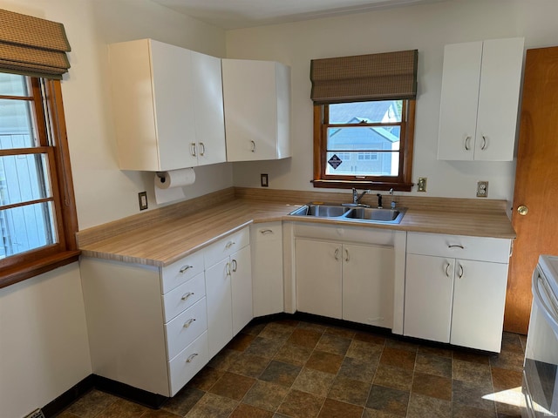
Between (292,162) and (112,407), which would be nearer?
(112,407)

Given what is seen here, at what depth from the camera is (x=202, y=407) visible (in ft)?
7.20

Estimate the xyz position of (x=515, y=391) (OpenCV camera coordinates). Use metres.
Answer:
(1.40, 1.08, 2.26)

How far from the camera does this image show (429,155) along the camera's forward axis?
3018mm

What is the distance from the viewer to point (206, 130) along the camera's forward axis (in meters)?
2.79

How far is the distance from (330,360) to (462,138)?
1.77m

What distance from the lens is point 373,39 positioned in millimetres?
3027

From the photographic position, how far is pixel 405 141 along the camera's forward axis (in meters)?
3.09

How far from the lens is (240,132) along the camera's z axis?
10.1 feet

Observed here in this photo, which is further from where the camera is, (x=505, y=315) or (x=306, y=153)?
(x=306, y=153)

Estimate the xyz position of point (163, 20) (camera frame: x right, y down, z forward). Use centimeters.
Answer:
(-83, -136, 274)

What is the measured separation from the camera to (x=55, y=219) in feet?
7.04

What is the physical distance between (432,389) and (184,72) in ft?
8.27

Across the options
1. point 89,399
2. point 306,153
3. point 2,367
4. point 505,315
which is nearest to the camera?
point 2,367

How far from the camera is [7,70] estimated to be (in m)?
1.80

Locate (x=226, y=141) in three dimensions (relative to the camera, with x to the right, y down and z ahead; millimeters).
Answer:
(-420, -538, 3039)

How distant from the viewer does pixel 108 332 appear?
2.25 meters

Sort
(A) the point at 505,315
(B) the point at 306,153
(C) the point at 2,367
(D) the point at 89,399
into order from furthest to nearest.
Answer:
1. (B) the point at 306,153
2. (A) the point at 505,315
3. (D) the point at 89,399
4. (C) the point at 2,367

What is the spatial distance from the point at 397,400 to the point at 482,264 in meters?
1.02

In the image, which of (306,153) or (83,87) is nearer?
(83,87)

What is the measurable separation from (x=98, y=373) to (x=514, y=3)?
12.0 ft

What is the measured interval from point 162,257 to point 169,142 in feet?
2.57

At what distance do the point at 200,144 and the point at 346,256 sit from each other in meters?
1.36
